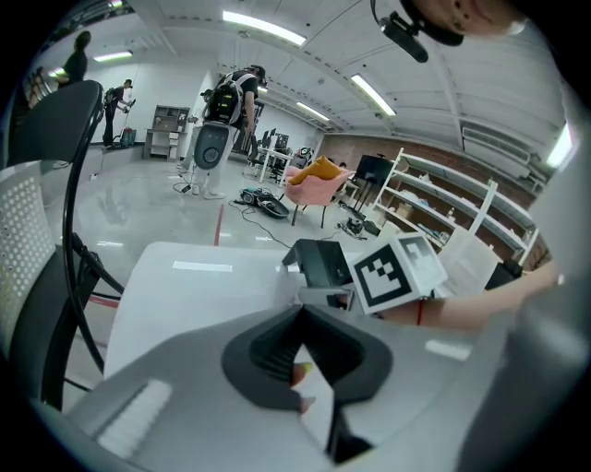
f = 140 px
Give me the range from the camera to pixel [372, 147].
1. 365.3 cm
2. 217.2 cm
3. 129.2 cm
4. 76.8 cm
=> 1
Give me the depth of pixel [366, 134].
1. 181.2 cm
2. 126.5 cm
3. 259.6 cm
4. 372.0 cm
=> 4
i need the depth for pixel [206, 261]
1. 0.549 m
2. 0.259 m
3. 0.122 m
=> 2
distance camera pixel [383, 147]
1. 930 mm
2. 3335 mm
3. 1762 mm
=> 2
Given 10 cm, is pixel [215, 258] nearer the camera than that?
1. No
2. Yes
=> 1
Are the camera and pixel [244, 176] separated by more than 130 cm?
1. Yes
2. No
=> 1
